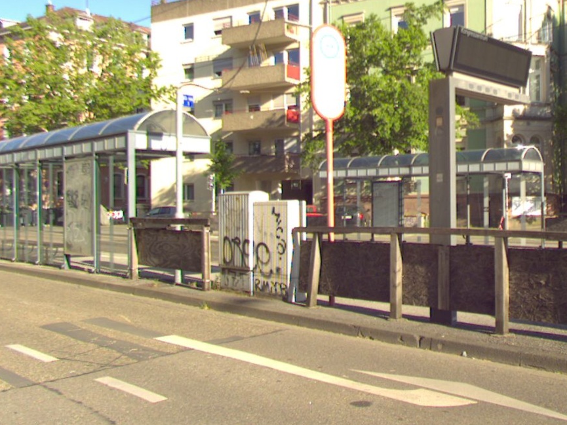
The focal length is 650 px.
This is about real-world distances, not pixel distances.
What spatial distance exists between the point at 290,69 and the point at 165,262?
103 ft

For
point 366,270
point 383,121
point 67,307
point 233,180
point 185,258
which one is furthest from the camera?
point 233,180

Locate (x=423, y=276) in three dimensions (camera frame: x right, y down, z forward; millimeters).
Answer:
(1533, 690, 7045)

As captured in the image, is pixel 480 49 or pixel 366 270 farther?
pixel 366 270

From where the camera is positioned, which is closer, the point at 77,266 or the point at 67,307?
the point at 67,307

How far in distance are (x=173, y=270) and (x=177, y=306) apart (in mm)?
1355

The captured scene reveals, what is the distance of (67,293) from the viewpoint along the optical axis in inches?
456

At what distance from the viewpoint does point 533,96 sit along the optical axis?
314 inches

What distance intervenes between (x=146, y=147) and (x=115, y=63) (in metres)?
41.0

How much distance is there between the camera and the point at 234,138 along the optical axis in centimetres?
4511

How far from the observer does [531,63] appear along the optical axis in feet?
25.7

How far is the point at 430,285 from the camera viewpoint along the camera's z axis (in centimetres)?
704

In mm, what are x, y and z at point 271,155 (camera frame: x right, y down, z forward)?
(-661, -3601, 43249)

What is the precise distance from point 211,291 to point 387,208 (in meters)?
13.5

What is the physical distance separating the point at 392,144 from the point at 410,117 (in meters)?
2.99

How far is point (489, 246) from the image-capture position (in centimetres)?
639

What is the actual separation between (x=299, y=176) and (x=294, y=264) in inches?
1299

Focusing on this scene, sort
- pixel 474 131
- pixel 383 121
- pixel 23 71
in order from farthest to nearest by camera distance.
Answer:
pixel 23 71
pixel 474 131
pixel 383 121

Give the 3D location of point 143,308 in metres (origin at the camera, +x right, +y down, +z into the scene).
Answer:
(-1.91, 1.30, 9.75)

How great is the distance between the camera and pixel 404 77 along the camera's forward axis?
3402cm

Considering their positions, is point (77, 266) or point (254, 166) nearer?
point (77, 266)

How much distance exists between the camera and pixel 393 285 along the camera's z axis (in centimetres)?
724

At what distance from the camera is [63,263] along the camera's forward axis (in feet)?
54.4
